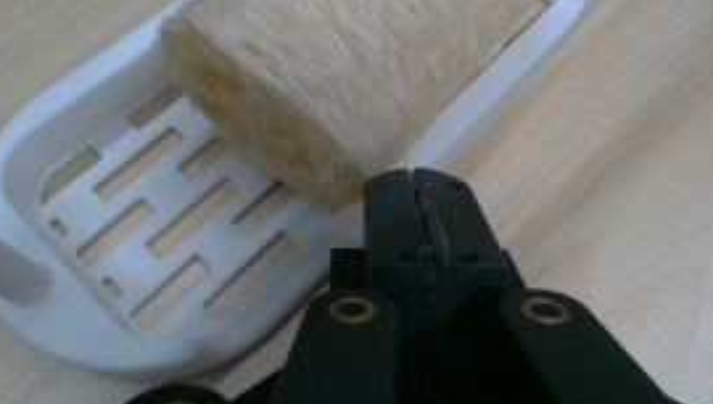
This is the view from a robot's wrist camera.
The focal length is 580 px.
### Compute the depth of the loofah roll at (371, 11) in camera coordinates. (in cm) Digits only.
9.8

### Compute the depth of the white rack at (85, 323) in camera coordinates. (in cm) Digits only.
10.1

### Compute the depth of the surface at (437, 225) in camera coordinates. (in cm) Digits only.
8.5

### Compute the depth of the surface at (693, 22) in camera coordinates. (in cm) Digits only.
15.5

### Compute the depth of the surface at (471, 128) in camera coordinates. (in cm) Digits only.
13.4

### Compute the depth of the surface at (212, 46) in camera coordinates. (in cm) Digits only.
9.2

